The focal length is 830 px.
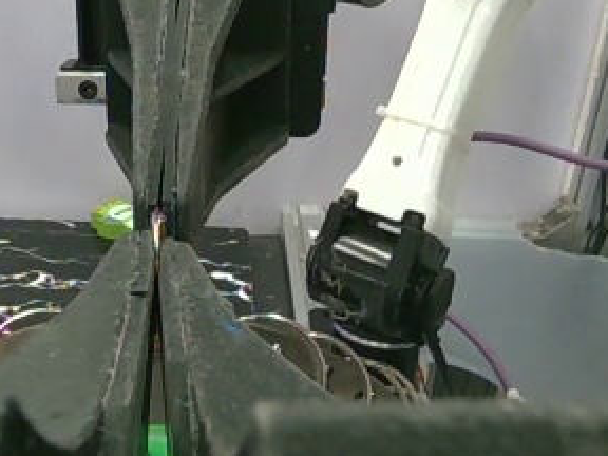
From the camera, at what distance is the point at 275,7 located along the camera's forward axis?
216 millimetres

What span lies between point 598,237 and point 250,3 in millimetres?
718

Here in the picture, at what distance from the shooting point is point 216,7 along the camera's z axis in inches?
7.17

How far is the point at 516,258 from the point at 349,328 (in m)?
0.319

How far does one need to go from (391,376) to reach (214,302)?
1.596 feet

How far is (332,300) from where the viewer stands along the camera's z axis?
560 millimetres

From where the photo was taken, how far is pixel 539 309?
76.3cm

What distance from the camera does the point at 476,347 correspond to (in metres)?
0.700

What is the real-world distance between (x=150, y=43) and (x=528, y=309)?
63.4 centimetres

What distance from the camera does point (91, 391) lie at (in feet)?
0.259

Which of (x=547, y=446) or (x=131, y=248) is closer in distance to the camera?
(x=547, y=446)

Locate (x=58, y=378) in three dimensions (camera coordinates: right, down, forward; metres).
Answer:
(-0.024, 0.015, 0.080)

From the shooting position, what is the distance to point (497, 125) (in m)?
0.847

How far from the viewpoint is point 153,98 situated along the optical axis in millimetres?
173

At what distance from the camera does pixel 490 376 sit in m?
0.670

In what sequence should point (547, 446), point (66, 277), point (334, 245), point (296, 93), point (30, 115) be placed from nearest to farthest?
point (547, 446) < point (296, 93) < point (334, 245) < point (66, 277) < point (30, 115)

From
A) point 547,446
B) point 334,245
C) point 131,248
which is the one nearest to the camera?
point 547,446

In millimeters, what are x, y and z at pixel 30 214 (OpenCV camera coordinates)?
(-284, -13, 833)

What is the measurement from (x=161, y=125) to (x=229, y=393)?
10.1 cm

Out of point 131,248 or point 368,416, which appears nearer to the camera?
point 368,416

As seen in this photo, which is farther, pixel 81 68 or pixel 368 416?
pixel 81 68

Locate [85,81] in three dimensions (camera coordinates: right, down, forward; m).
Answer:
(-0.064, -0.043, 0.234)

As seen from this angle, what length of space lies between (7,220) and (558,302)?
0.522 m
